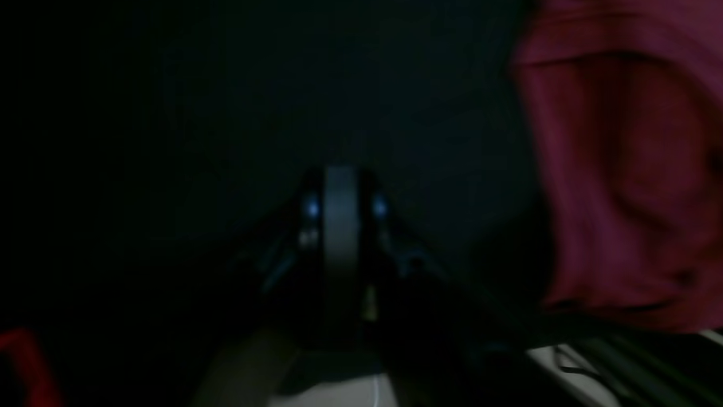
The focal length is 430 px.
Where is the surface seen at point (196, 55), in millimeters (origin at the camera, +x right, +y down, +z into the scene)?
(-86, -77, 224)

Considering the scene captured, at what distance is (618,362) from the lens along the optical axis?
1.373 ft

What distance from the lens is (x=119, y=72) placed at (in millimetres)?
222

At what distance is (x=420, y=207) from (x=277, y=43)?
116mm

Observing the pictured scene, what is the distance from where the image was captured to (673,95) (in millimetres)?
234

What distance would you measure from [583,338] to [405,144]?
0.158 metres

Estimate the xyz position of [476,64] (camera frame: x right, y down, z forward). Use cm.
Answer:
(6.0, -7.3, 23.5)

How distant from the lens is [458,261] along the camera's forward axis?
0.250 meters

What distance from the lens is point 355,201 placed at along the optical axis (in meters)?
0.098

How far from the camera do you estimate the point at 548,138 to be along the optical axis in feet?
0.797

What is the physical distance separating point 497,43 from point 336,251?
184 mm

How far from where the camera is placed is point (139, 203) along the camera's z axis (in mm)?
231

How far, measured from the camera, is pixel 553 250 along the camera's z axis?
9.94 inches

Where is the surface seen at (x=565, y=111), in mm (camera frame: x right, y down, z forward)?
(109, -49, 241)

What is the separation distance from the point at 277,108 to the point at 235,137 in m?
0.027

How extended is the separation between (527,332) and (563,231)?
6.3 cm

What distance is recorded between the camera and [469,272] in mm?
251

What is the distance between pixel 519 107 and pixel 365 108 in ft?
0.272
